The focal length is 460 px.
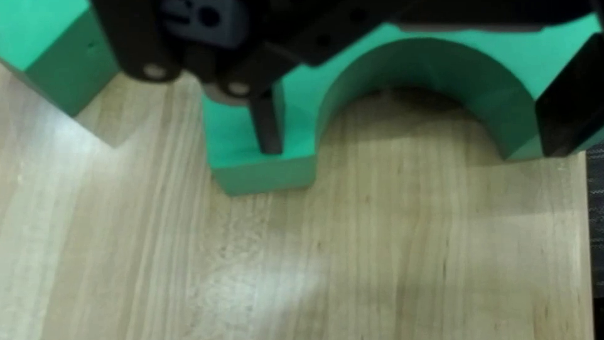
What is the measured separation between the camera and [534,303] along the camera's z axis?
169mm

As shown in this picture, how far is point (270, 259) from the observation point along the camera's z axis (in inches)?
7.08

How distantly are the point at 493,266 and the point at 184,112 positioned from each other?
14.1 centimetres

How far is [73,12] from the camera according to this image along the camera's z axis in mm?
177

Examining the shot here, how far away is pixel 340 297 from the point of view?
0.570 feet

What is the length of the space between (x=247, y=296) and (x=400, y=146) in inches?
3.40

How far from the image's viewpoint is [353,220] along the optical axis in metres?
0.18

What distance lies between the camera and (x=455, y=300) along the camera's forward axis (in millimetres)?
171

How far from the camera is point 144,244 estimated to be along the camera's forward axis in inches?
7.27

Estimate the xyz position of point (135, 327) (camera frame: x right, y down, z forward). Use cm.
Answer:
(-6.3, 6.0, 17.5)

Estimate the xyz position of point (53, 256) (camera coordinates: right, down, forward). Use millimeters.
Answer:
(-99, 35, 185)

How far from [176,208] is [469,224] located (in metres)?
0.12

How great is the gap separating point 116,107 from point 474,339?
0.17 meters

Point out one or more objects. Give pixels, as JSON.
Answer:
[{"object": "smaller green block", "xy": [43, 43]}, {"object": "arch", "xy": [423, 62]}]

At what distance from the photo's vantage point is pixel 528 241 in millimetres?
176
